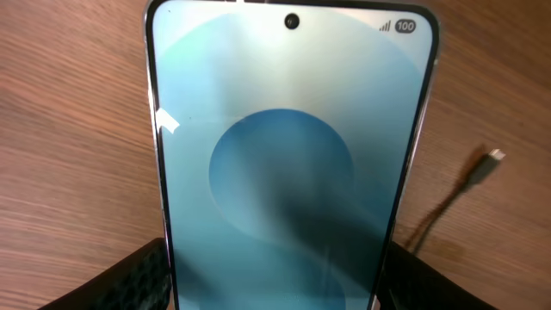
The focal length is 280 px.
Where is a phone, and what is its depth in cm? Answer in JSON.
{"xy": [289, 80], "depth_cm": 6.8}
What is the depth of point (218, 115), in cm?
7.2
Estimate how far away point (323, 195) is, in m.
0.080
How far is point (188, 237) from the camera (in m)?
0.086
